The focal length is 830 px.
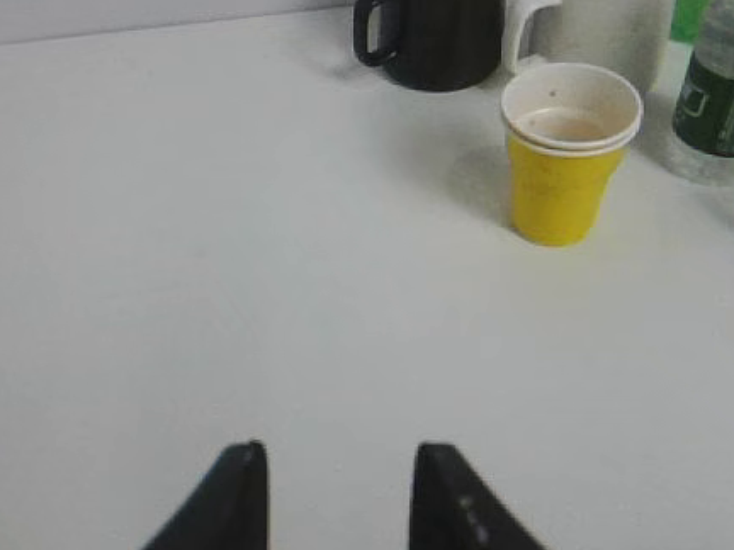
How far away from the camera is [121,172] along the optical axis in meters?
0.550

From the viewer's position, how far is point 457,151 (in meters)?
0.556

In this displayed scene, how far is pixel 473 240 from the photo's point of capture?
0.498 m

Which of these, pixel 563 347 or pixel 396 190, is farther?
pixel 396 190

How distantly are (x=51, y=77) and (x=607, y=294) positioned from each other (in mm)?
438

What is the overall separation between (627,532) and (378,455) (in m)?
0.113

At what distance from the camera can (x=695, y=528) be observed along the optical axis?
371 millimetres

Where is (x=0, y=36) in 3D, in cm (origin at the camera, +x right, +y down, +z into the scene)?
(-29.3, -19.1, 65.8)

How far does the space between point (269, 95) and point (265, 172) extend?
86mm

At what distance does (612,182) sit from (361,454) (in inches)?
9.79

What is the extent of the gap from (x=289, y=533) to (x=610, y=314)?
0.207 metres

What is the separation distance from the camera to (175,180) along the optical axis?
1.777 ft

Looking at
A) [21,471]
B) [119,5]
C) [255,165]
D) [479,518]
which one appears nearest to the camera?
[479,518]

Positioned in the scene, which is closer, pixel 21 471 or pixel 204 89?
pixel 21 471

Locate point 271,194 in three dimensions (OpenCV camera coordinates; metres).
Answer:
(-0.061, -0.052, 0.531)

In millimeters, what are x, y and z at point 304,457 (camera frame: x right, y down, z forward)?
(-30, 87, 397)

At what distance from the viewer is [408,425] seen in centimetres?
40.9

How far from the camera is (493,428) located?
40.7 centimetres

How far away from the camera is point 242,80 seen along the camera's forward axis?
2.034 ft

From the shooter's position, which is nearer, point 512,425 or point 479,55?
point 512,425

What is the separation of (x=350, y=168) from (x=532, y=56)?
15.0 cm

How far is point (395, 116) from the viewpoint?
0.586 m

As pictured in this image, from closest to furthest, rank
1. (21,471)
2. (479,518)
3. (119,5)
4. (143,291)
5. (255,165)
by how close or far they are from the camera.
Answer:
(479,518), (21,471), (143,291), (255,165), (119,5)
